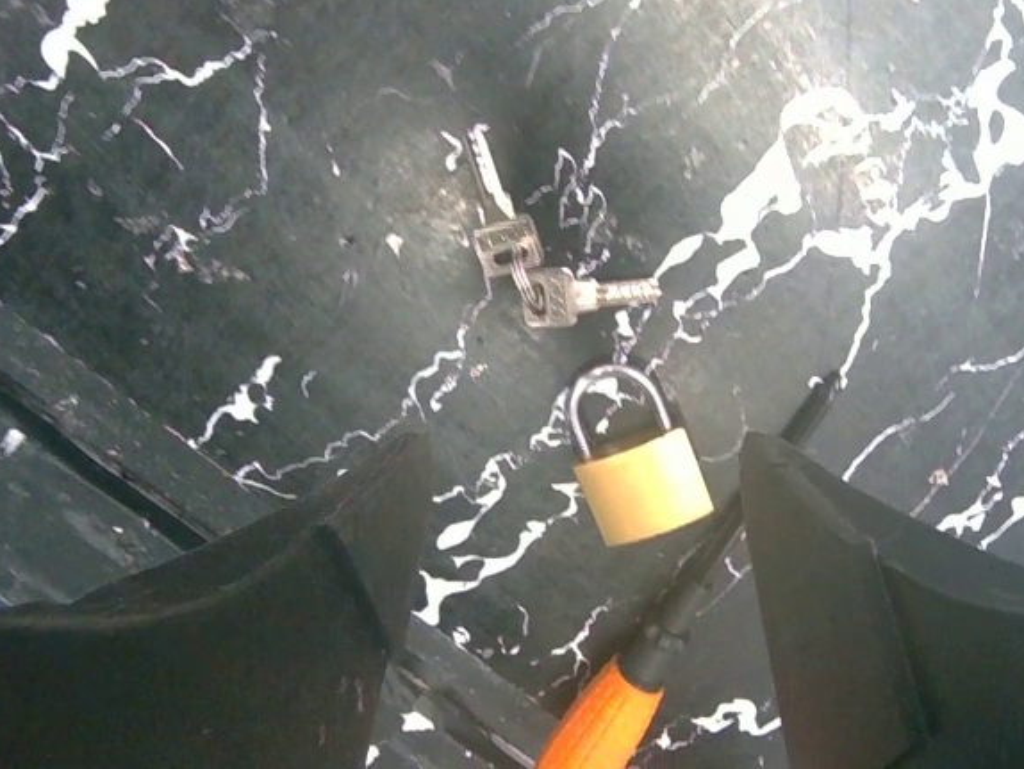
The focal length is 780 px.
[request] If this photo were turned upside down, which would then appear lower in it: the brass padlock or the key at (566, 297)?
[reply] the key
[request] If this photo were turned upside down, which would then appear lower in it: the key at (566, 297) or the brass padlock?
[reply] the key
